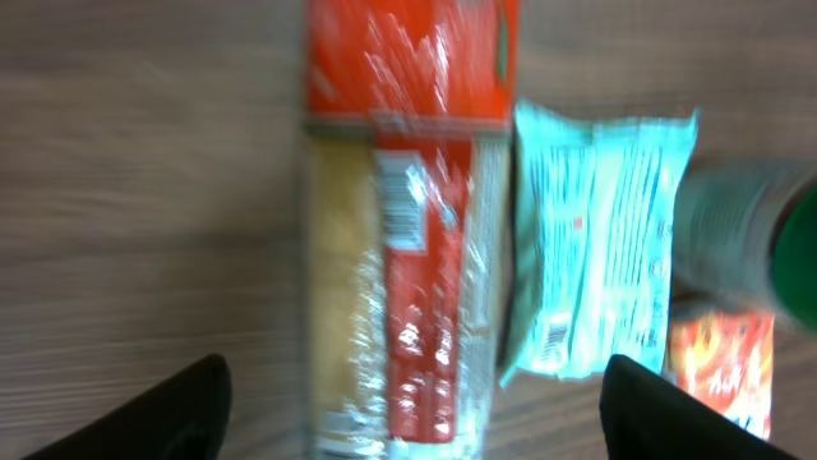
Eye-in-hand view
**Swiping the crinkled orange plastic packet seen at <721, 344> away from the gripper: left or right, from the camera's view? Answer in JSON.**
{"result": "right"}

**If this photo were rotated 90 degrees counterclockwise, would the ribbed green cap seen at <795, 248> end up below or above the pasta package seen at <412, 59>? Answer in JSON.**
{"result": "above"}

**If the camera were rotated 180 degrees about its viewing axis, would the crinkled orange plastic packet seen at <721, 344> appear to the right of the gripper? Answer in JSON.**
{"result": "no"}

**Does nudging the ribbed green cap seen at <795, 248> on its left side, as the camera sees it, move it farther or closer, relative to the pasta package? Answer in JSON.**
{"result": "farther"}

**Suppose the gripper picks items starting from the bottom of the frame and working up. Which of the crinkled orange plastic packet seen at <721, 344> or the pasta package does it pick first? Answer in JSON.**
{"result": "the crinkled orange plastic packet"}

